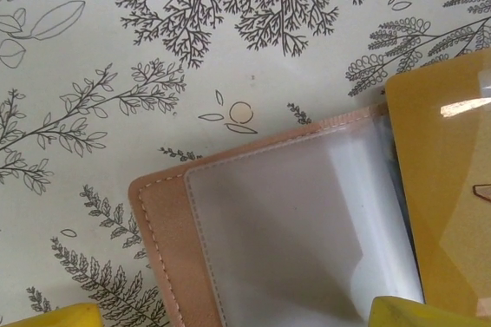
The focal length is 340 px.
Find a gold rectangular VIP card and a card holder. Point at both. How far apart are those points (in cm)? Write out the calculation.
Gold rectangular VIP card: at (446, 105), depth ≈ 9.1 cm
Card holder: at (276, 236), depth ≈ 10.4 cm
Gap across the image ≈ 5.8 cm
Depth gap = 10.4 − 9.1 = 1.3 cm
Straight-line distance = √(gap across the image² + depth gap²) = √(5.8² + 1.3²) = 5.9 cm
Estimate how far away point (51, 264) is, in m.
0.110
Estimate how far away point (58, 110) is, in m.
0.110
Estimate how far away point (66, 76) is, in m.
0.111
